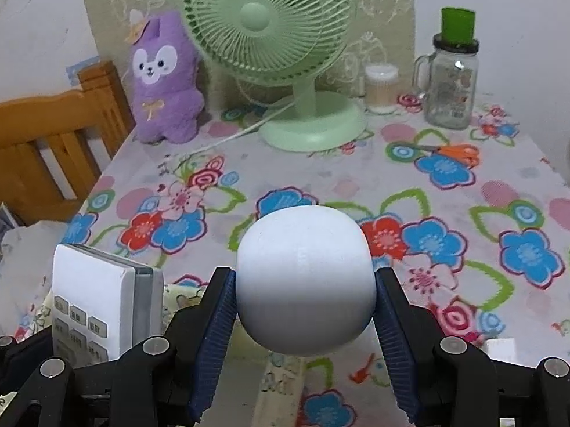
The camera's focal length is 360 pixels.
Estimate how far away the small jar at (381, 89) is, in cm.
60.0
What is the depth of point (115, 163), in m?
0.55
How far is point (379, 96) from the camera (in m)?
0.57
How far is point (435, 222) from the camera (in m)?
0.38
